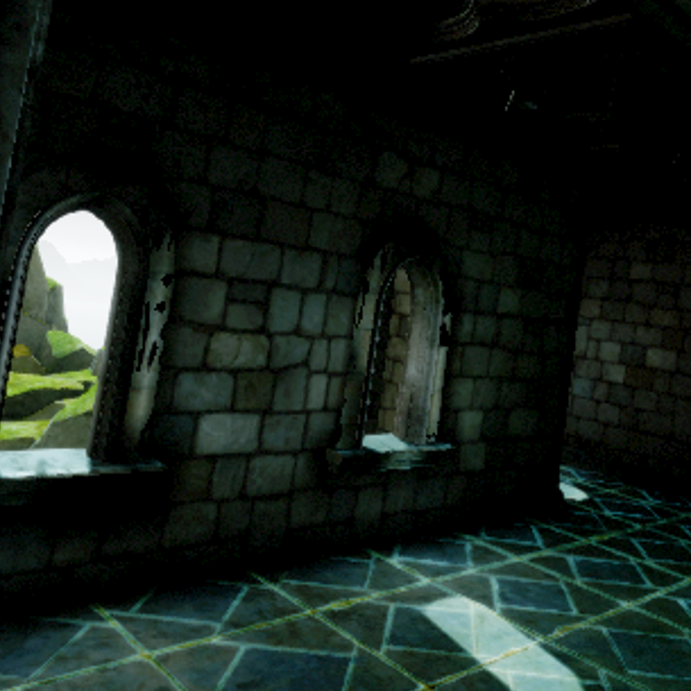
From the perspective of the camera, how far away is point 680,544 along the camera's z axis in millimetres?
8289

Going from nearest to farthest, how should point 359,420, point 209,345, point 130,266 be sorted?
point 130,266 < point 209,345 < point 359,420

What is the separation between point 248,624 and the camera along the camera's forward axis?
5.56 meters

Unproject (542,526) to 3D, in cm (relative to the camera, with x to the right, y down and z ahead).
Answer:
(233, 207, 852)

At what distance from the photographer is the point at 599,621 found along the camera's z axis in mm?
6006

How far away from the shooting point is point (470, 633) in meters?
5.65

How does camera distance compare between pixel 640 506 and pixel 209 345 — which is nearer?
pixel 209 345

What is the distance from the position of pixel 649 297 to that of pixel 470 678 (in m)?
8.32

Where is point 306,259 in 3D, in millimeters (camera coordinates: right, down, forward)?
(-310, -796, 6508)

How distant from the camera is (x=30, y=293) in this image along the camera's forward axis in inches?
1048

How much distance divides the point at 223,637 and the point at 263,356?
2.13 m

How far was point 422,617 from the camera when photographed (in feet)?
19.2

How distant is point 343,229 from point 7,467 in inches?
124

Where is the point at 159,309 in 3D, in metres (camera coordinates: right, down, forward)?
(-1.35, -0.32, 5.78)

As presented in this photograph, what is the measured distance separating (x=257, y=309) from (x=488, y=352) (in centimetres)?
302

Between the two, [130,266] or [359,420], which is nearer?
[130,266]

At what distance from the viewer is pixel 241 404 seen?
6.34 m

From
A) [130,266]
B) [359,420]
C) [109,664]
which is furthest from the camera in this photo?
[359,420]

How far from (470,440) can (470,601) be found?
223 centimetres

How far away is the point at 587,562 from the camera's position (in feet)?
24.3

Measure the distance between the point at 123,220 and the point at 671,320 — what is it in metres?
8.94

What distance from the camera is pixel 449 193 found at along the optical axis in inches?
293

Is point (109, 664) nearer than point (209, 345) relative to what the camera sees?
Yes
